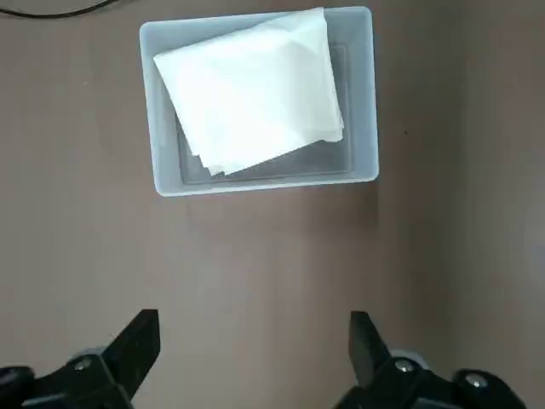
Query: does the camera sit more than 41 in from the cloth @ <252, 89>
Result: No
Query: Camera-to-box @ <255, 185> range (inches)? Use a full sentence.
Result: In camera coordinates, the box @ <255, 185> has a depth of 19.6 in.
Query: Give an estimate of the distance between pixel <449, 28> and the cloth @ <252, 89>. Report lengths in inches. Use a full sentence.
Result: As the crow flies, pixel <449, 28> to the cloth @ <252, 89> is 14.2 in.
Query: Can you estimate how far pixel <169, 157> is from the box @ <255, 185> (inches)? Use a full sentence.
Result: The direct distance between the box @ <255, 185> and pixel <169, 157> works out to 6.0 in.
